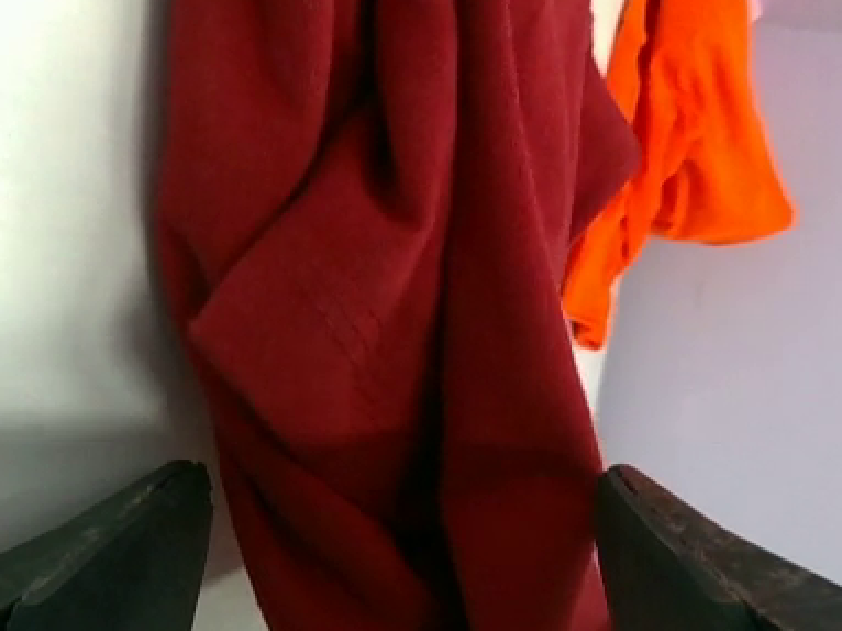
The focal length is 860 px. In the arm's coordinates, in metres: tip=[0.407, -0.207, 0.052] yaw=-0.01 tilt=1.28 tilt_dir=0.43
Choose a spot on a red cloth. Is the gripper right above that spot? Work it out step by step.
Red cloth: pixel (399, 130)
Spot straight below the gripper: (370, 471)
Error right in the picture ≈ 0.019 m
Error up in the picture ≈ 0.055 m
Picture right, in the arm's axes = (cos(yaw), sin(yaw)) = (cos(-0.01), sin(-0.01)) = (1.000, -0.010)
Picture up, in the arm's axes = (-sin(yaw), cos(yaw)) = (0.010, 1.000)
Move = error right * picture right + error up * picture up = 0.019 * (1.000, -0.010) + 0.055 * (0.010, 1.000) = (0.020, 0.055) m
New position = tip + move = (0.407, -0.207) + (0.020, 0.055) = (0.427, -0.152) m
Length of the move = sqrt(0.020^2 + 0.055^2) = 0.059 m
Lined up (within 0.02 m)? 0.059 >= 0.02, so no
